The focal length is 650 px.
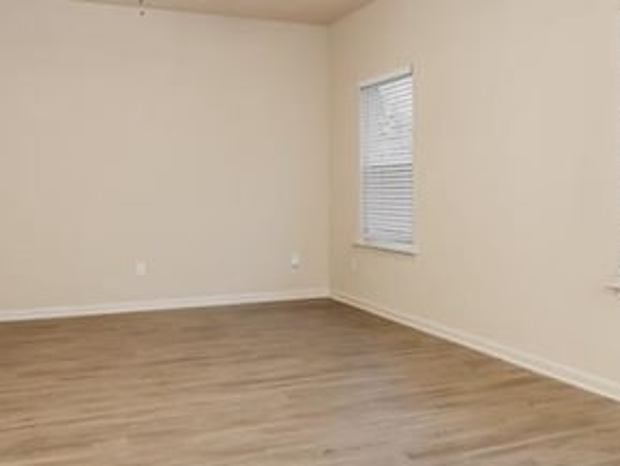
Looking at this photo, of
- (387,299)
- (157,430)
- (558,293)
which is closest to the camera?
(157,430)

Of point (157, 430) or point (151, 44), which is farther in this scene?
point (151, 44)

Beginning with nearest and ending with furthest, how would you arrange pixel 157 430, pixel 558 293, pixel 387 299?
1. pixel 157 430
2. pixel 558 293
3. pixel 387 299

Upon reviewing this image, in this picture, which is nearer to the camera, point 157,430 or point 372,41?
point 157,430

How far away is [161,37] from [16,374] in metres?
3.34

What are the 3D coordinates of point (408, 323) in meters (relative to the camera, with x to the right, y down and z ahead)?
(0.80, 0.71, 5.37)

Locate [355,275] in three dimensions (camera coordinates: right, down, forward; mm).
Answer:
(429, 389, 6286)

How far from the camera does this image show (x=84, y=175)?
5.82 m

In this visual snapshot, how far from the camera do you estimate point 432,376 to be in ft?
12.9

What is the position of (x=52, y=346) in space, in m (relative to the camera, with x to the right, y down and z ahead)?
(-1.83, 0.79, 4.72)

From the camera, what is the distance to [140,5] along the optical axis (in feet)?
19.0

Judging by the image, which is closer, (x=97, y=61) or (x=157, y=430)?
(x=157, y=430)

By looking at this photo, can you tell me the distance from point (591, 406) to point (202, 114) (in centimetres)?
424

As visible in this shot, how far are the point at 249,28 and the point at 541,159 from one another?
3.47 meters

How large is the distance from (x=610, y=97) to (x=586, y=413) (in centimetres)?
161

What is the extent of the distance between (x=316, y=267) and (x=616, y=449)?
164 inches

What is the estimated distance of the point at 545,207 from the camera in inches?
154

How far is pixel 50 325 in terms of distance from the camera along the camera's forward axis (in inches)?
215

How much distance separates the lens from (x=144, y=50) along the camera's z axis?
5935 mm

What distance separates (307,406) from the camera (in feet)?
11.2

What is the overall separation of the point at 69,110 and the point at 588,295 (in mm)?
4454

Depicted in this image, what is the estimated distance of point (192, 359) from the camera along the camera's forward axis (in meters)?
4.35

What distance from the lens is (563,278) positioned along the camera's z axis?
12.4 ft
